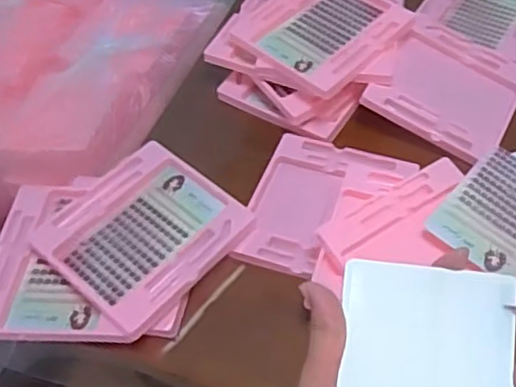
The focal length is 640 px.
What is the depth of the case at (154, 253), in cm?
75.1
